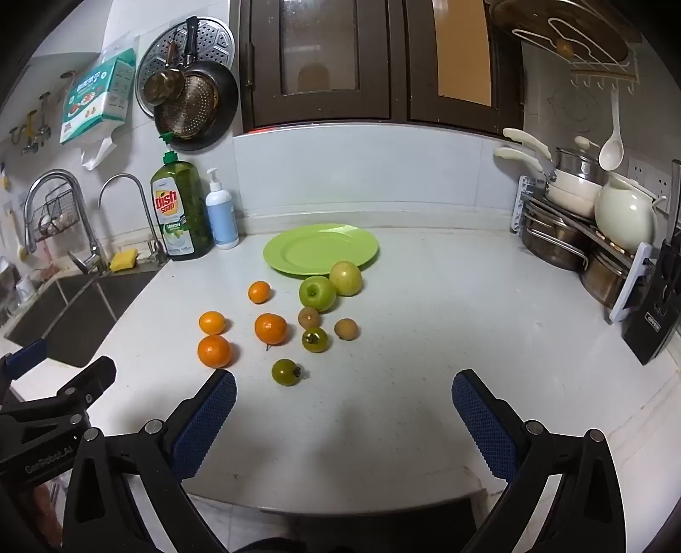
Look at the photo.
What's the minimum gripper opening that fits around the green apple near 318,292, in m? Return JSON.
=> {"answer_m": 0.051}
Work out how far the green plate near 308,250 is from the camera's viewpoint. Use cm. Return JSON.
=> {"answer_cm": 52.2}
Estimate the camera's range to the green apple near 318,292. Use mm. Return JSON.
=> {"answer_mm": 345}
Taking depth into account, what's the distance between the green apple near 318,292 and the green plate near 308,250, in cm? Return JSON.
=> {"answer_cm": 20.0}
